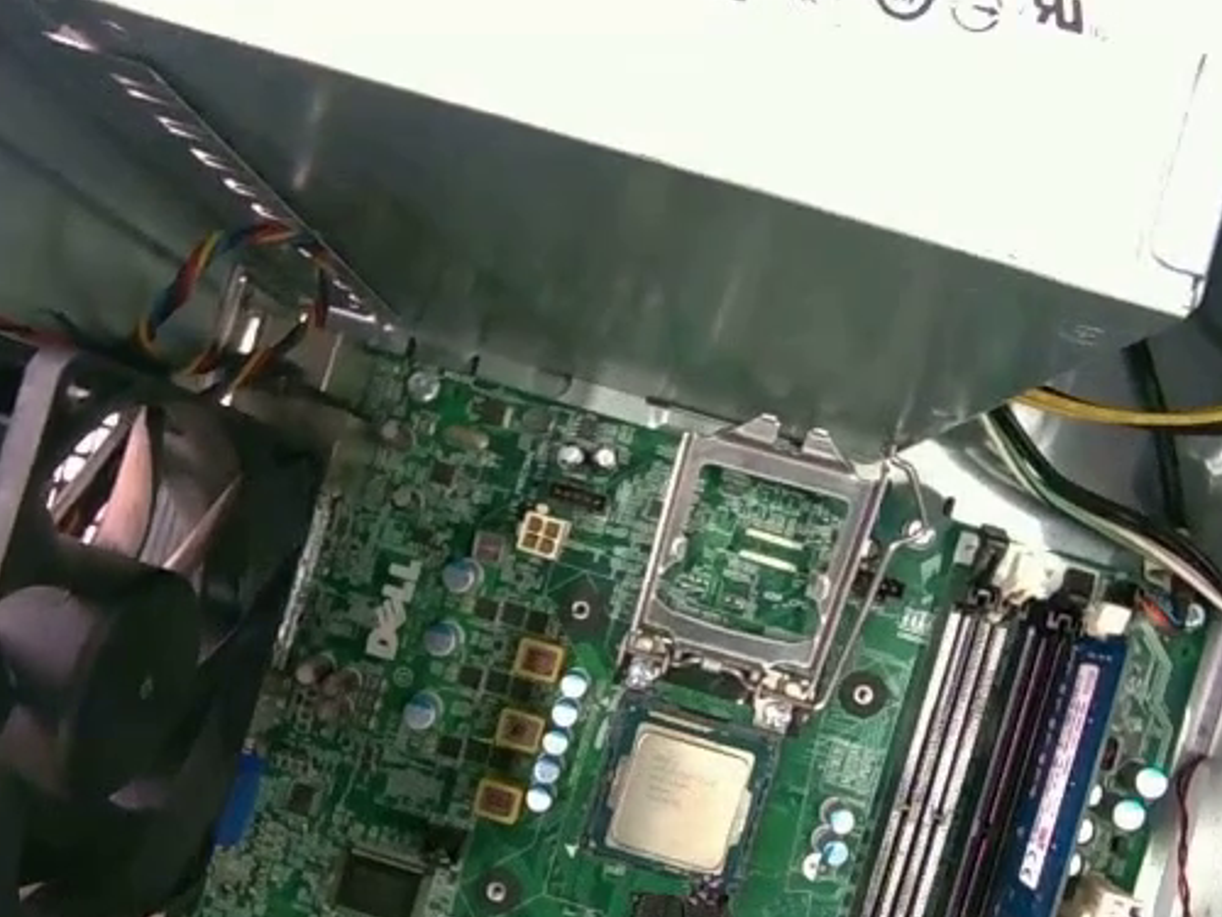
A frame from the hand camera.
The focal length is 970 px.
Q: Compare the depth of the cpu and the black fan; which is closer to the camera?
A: the black fan
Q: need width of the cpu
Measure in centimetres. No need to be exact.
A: 3cm
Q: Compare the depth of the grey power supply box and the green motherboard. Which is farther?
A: the green motherboard
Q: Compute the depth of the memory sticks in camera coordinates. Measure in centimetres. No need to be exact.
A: 23cm
